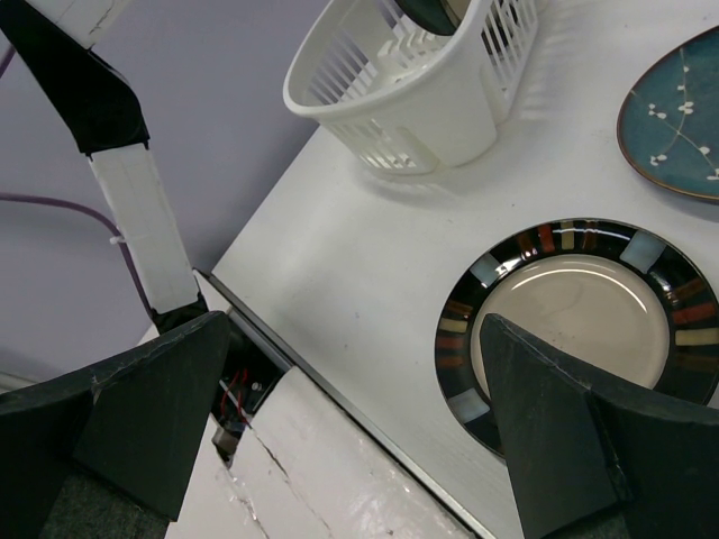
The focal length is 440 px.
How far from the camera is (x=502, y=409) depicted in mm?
123

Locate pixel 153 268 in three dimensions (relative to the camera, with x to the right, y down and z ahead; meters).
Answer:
(-0.232, 0.003, 0.470)

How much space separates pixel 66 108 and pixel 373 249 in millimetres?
357

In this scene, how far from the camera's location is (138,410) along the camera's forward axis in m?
0.094

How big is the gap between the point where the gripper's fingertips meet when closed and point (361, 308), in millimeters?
395

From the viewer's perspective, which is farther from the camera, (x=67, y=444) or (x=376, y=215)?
(x=376, y=215)

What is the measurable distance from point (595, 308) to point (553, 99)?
0.290 metres

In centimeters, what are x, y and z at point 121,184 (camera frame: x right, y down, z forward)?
(-23.8, -7.8, 42.0)

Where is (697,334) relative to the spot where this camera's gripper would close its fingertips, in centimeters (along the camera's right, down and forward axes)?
(23.4, 2.8, 15.4)

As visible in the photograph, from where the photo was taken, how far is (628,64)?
1.604 feet

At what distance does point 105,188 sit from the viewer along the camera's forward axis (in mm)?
415

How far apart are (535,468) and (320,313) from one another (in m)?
0.493

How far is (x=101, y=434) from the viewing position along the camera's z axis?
0.081 meters

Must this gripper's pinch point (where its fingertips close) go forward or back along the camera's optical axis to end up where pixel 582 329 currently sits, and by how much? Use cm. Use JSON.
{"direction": "forward", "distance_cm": 21.5}

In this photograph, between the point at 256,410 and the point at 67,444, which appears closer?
the point at 67,444

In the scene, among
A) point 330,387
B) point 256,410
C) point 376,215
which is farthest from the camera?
point 376,215

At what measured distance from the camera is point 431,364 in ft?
1.456

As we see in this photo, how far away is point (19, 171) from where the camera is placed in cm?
63.8

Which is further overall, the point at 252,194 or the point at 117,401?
the point at 252,194

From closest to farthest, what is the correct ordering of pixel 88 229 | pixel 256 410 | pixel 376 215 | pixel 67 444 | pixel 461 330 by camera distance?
pixel 67 444, pixel 461 330, pixel 256 410, pixel 376 215, pixel 88 229

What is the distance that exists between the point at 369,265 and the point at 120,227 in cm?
28.5

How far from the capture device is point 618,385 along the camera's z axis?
3.35 inches

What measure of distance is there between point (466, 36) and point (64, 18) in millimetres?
348

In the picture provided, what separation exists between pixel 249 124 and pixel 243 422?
544 mm

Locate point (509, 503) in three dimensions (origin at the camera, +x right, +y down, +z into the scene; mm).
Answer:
(109, 185, 340)

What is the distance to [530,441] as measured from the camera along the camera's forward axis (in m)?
0.102

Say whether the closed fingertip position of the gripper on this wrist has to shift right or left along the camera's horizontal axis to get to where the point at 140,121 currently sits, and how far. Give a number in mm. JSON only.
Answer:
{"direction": "left", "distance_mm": 206}
